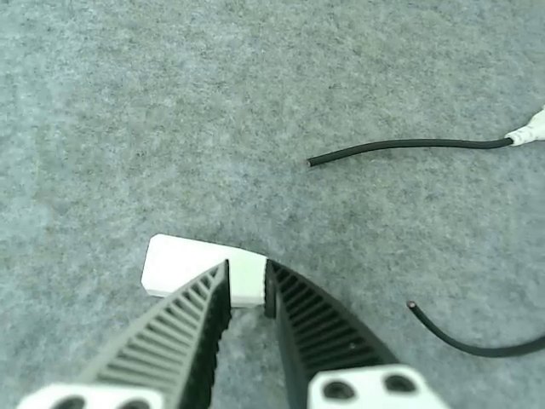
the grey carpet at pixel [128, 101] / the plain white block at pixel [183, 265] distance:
10.3 cm
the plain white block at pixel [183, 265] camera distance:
14.7 cm
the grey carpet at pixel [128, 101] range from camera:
20.1 cm
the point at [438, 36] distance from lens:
26.1 cm
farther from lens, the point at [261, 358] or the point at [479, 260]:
The point at [479, 260]
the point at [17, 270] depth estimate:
16.3 cm
